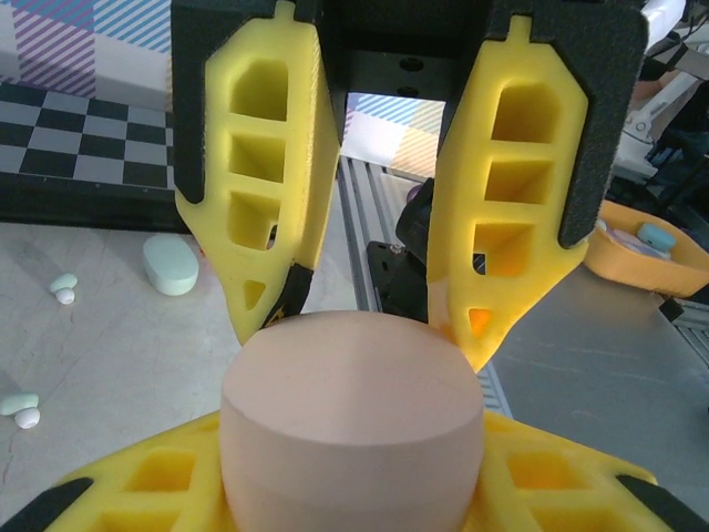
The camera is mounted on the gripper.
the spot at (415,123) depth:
0.67 m
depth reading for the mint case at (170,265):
0.37 m
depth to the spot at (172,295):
0.38 m
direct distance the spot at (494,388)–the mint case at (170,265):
0.33 m
